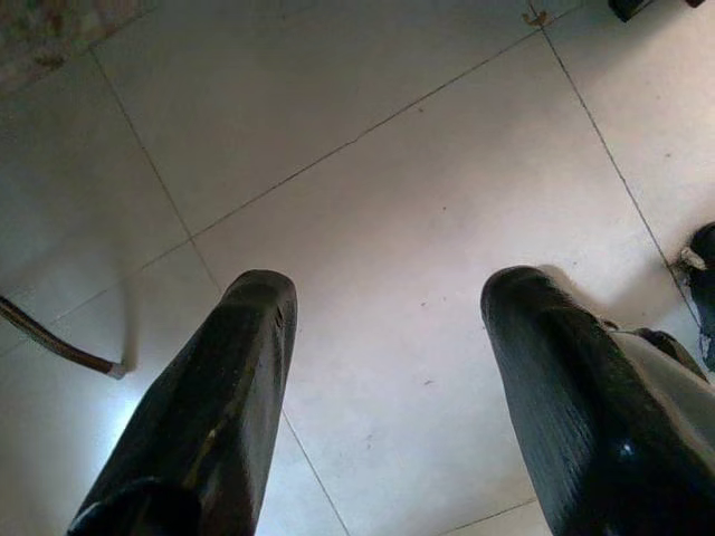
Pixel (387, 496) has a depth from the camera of 26 in.
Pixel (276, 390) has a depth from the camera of 3 in.
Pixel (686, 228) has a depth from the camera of 22 in.
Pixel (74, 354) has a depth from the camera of 25 in.
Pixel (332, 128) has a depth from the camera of 24 in.
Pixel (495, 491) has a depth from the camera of 25 in.
